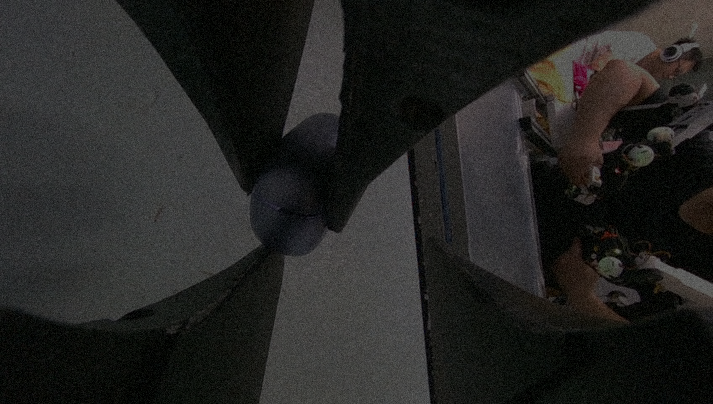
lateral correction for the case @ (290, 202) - left
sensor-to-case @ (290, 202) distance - 11 centimeters
